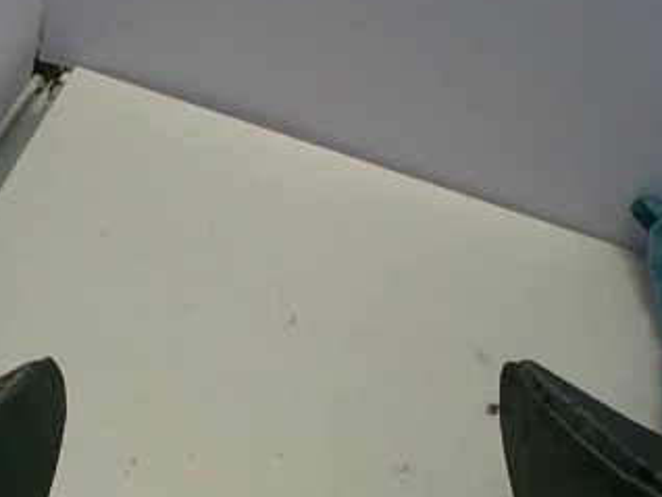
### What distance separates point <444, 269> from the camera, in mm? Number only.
860

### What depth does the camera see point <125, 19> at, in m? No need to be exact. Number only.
0.86

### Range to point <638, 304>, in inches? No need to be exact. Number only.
37

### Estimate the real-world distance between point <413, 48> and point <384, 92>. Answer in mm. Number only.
60

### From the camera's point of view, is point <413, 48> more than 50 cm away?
yes

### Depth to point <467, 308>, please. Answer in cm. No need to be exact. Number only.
83

